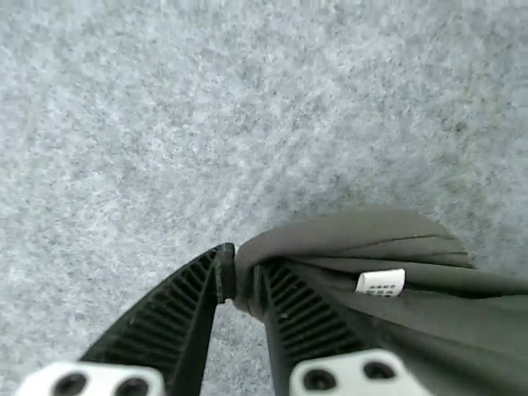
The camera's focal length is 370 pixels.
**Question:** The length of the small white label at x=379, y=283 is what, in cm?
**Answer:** About 1.8 cm.

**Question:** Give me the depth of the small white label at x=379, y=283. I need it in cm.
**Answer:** About 14.0 cm.

